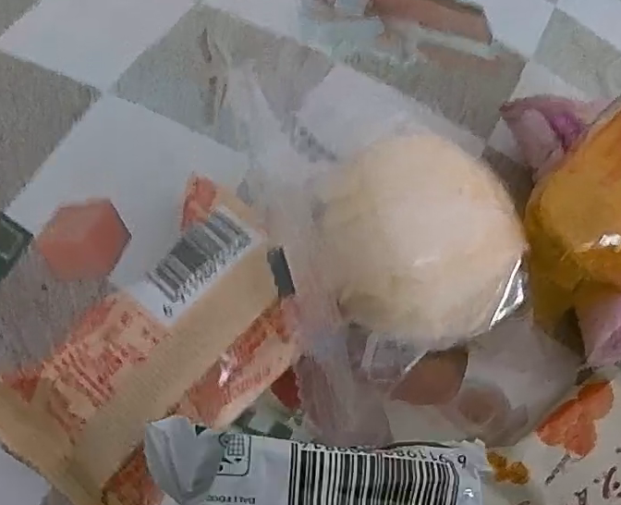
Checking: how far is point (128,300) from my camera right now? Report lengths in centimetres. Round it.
13
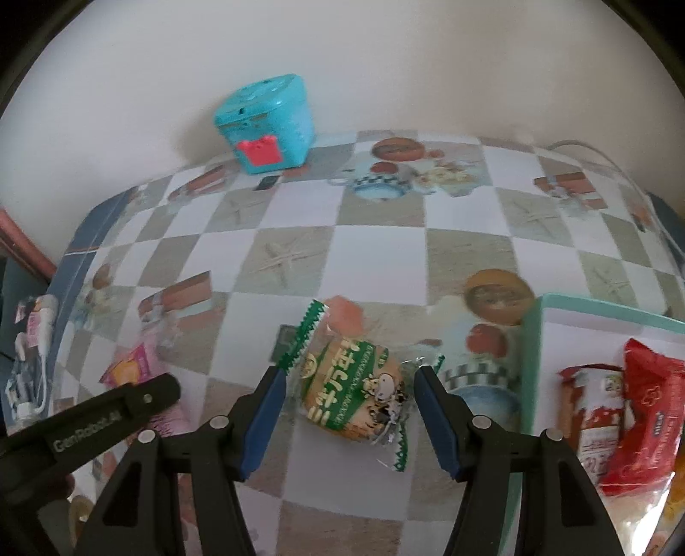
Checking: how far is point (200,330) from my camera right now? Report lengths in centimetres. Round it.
16
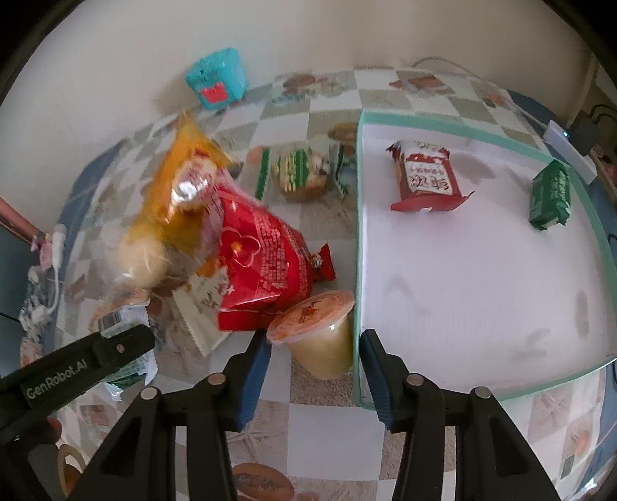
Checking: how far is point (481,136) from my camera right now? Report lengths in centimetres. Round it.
16
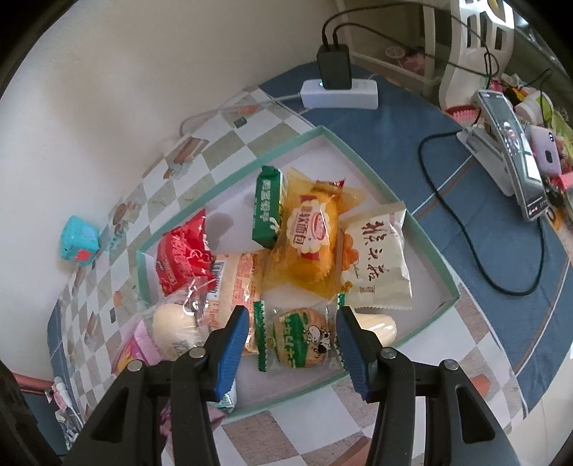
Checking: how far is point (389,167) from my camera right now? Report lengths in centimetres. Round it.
21
